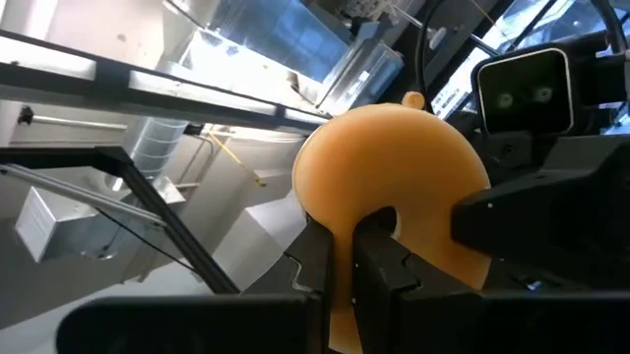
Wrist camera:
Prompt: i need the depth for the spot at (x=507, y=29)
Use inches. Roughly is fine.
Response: That's 157 inches.

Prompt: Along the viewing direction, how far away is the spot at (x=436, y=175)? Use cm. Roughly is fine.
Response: 9 centimetres.

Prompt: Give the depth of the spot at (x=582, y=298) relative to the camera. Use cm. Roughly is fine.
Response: 4 centimetres.

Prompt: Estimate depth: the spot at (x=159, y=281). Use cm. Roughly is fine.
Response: It's about 368 centimetres away.

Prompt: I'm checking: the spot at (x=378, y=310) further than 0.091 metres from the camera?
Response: no

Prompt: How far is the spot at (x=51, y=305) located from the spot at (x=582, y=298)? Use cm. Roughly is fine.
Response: Best guess: 382 centimetres.

